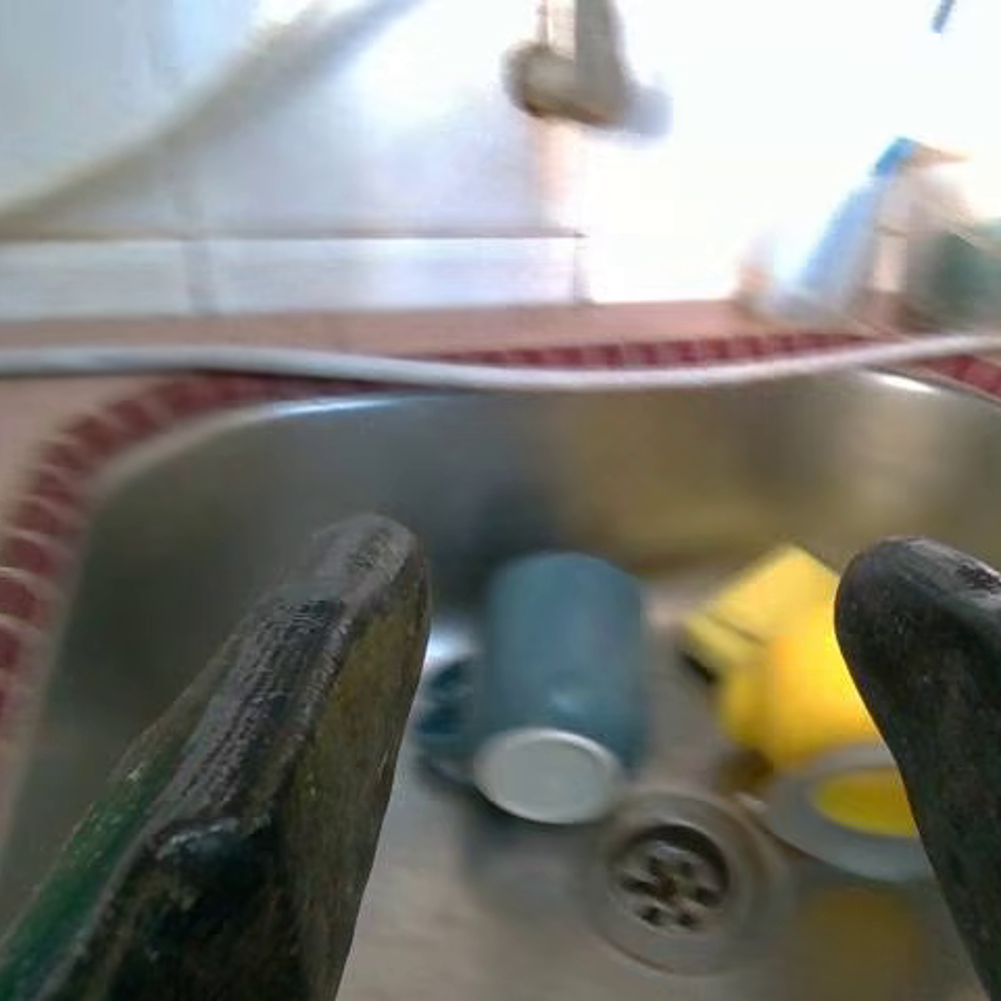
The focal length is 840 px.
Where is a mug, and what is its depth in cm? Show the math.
Location: (564, 666)
Opposite edges: (486, 799), (627, 574)
Size in the image = sqrt((627 - 486)^2 + (799 - 574)^2) = 266 px
Physical size ≈ 11.1 cm
Depth = focal length * physical size / size in the image = 840 * 11.1 / 266 = 35.1 cm
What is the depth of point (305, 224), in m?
0.379
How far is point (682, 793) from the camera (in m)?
0.366
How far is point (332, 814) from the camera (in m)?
0.067
